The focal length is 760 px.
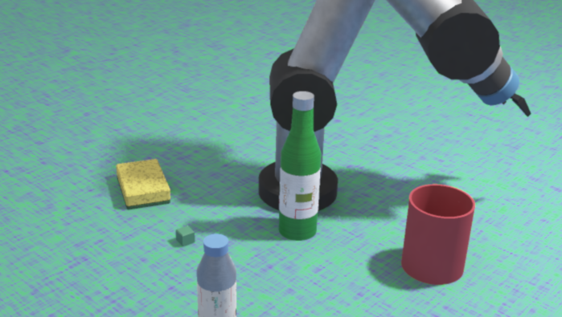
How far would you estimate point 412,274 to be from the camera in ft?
3.57

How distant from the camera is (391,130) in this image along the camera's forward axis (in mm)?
1518

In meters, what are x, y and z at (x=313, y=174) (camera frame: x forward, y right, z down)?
(1.119, 0.049, 0.024)

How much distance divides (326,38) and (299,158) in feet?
0.60

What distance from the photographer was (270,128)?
151.0 centimetres

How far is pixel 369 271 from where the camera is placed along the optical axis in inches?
43.40

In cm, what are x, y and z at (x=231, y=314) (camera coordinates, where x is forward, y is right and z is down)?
(94.7, -6.1, 19.5)

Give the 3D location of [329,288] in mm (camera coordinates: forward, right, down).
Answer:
(1065, 68, 183)

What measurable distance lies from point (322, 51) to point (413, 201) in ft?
0.85

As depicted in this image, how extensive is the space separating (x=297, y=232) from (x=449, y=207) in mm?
229

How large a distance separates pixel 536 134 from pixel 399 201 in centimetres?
41.1

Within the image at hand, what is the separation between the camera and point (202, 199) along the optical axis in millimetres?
1267

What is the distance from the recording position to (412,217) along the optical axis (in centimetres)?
106.0

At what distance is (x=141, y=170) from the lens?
1.29 m

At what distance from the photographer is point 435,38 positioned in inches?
42.05

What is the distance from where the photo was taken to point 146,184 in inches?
49.25

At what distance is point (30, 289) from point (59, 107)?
0.61 metres

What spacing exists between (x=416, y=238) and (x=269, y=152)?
43.7 cm
